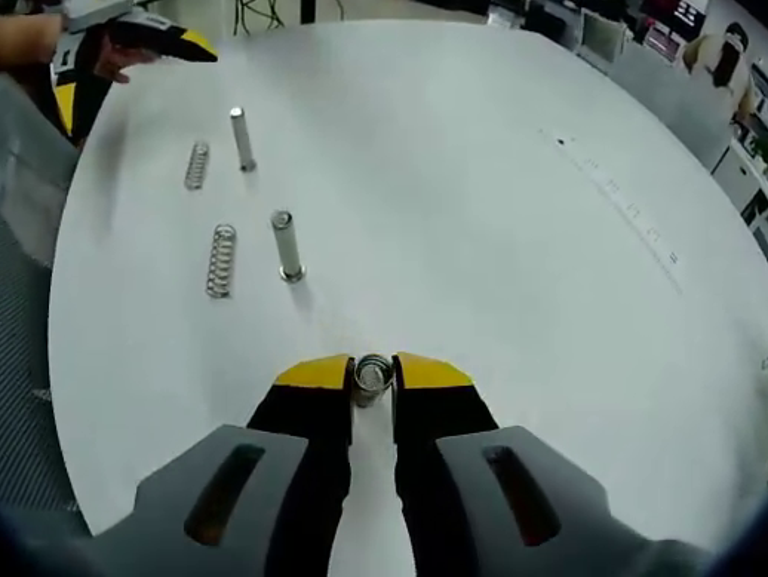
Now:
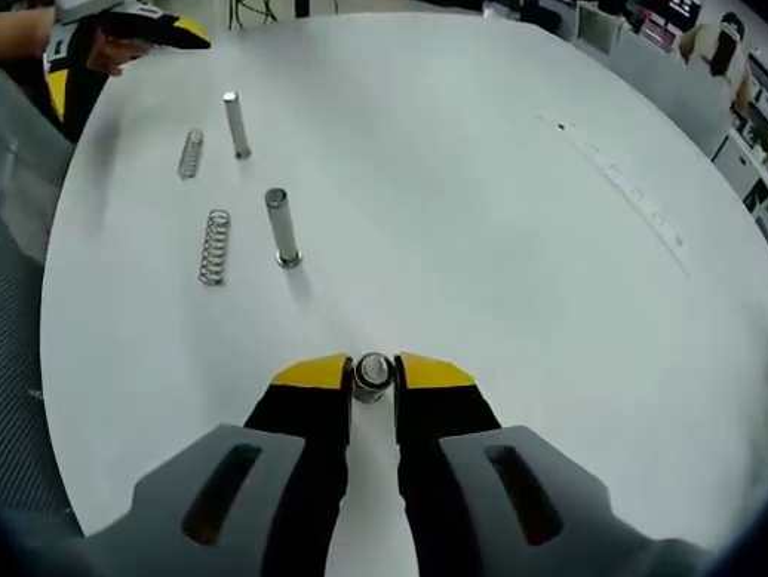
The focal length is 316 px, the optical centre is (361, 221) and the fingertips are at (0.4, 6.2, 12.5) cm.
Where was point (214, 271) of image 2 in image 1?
[220, 284]
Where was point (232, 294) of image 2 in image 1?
[237, 306]
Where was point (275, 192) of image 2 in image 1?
[281, 214]
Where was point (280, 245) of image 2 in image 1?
[285, 261]
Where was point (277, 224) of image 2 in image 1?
[282, 243]
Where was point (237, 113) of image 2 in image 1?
[243, 127]
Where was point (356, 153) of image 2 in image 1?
[359, 166]
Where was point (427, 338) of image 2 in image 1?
[427, 343]
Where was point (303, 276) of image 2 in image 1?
[306, 289]
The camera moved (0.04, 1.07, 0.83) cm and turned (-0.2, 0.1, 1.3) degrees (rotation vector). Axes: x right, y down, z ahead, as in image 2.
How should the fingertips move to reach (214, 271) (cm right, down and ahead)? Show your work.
Match in image 1: (220, 284)
Lens distortion: too large to triangulate
Estimated depth: about 18.5 cm
Right of the camera: about -9.4 cm
Down from the camera: about 3.2 cm
Offset = (right, down, depth) - fingertips = (-9.4, 3.2, 18.5) - (0.4, 6.2, 12.5) = (-9.8, -3.0, 6.0) cm
If I closed now, would that point be between the fingertips? no
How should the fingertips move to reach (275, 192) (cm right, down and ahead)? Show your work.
Match in image 1: (281, 214)
Lens distortion: small
Without the rotation = (281, 214) rotated by (0.2, -0.1, -1.3) degrees = (280, 215)
Disparity in y = 215 - 192 = 23 px
Pixels from centre = 215 - 221 = -6 px
Depth = (focal length * move down - pixels from centre * move ahead) / disparity = (316 * 1.07 - (-6) * 0.83) / 23 = (338.12 - (-4.98)) / 23 = 343.1 / 23 = 14.9 cm
Right of the camera = (x - centre x) * depth / focal length = (275 - 361) * 14.9 / 316 = -4.1 cm
Down from the camera = (y - centre y) * depth / focal length = (192 - 221) * 14.9 / 316 = -1.4 cm
Offset = (right, down, depth) - fingertips = (-4.1, -1.4, 14.9) - (0.4, 6.2, 12.5) = (-4.5, -7.6, 2.4) cm
If I closed now, would that point be between the fingertips? no
